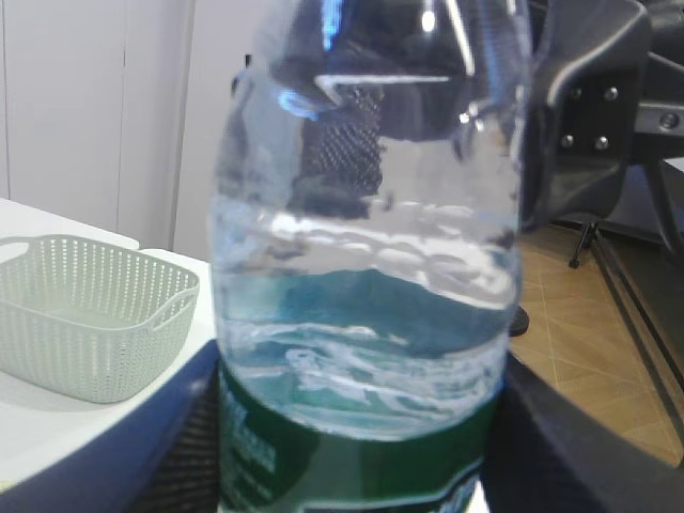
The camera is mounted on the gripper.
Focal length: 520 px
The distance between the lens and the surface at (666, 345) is 2.50 meters.
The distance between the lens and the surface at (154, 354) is 0.50 meters.
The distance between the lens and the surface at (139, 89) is 1.59 meters.
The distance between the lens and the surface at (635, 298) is 3.01 meters.
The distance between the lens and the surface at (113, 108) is 1.51 meters.
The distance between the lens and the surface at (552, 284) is 3.02 meters.
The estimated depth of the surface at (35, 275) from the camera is 0.59 meters.
